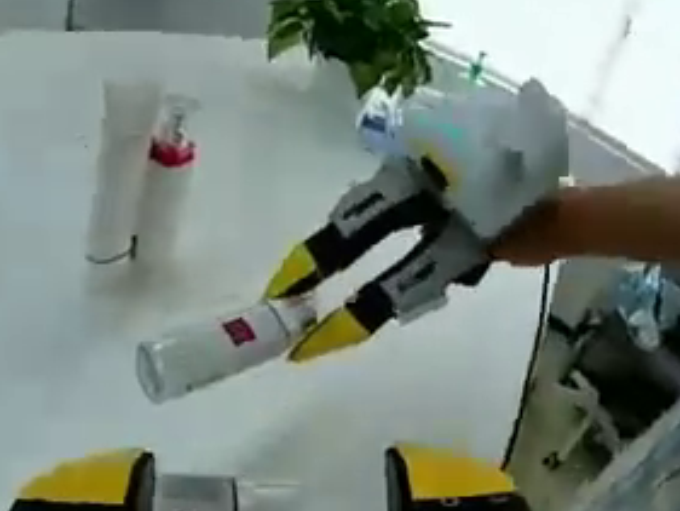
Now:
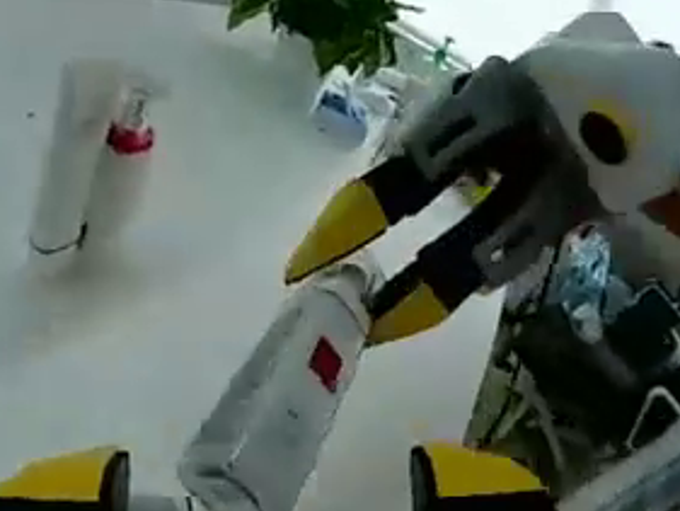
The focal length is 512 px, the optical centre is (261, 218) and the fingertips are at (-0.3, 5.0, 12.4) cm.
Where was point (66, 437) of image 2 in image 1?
[120, 426]
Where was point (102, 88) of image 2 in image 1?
[141, 103]
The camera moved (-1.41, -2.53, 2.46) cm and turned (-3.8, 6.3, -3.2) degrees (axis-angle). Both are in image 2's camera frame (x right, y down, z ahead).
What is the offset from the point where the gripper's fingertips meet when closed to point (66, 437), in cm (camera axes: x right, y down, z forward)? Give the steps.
Same point in image 1: (120, 426)
Lens distortion: too large to triangulate
Estimated depth ≈ 28.6 cm
Right of the camera ≈ -12.3 cm
Down from the camera ≈ 13.8 cm
Offset = (right, down, depth) - fingertips = (-12.3, 13.8, 28.6) - (-0.3, 5.0, 12.4) = (-12.0, 8.8, 16.2) cm
Is that point where the fingertips would close? no
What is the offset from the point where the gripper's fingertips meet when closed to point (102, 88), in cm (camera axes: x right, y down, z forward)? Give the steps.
Same point in image 1: (141, 103)
Lens distortion: too large to triangulate
Estimated depth ≈ 31.7 cm
Right of the camera ≈ -10.4 cm
Down from the camera ≈ -8.5 cm
Offset = (right, down, depth) - fingertips = (-10.4, -8.5, 31.7) - (-0.3, 5.0, 12.4) = (-10.1, -13.5, 19.3) cm
Is that point where the fingertips would close? no
